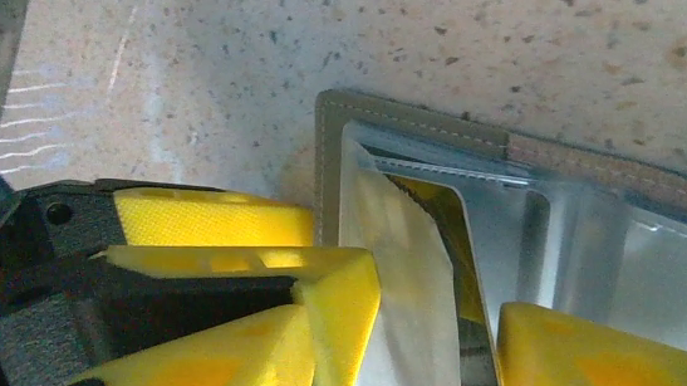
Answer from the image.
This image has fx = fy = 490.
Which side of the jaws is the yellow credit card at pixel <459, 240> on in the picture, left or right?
Right
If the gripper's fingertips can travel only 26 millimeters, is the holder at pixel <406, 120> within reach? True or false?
False
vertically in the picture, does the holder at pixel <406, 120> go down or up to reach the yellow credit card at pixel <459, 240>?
Down
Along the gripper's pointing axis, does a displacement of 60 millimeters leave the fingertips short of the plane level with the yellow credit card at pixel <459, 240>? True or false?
False
